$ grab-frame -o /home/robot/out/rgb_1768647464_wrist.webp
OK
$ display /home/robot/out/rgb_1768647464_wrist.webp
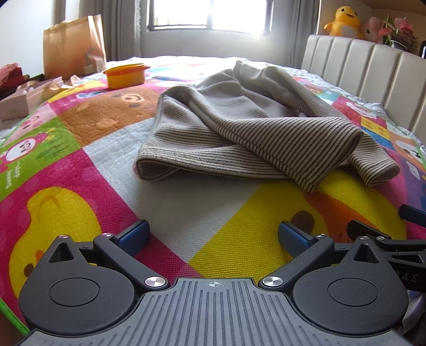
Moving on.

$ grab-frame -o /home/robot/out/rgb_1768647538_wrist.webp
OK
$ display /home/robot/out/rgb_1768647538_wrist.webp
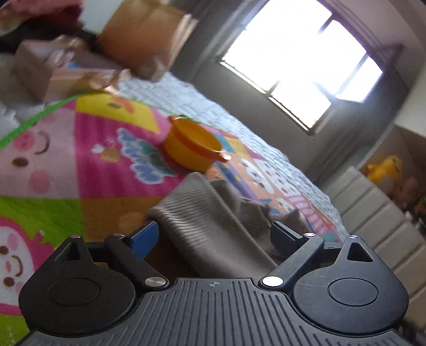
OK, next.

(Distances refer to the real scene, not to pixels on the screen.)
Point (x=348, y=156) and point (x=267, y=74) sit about 126.7 cm from each other.
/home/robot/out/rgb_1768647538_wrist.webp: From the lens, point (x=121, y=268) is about 7.0 cm away.
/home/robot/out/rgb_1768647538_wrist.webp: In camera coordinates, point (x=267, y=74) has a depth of 190.6 cm.
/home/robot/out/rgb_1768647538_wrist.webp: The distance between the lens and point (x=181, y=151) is 36.6 cm.
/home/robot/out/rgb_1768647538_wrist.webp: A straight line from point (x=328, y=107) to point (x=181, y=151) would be 219.1 cm long.
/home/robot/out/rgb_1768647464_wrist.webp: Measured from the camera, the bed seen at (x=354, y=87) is 73.2 cm away.
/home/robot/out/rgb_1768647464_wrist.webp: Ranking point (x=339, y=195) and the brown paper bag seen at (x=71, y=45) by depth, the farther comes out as the brown paper bag seen at (x=71, y=45).
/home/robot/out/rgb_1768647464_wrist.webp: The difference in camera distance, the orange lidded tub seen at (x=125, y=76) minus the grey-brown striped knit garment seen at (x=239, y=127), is 24.7 cm.
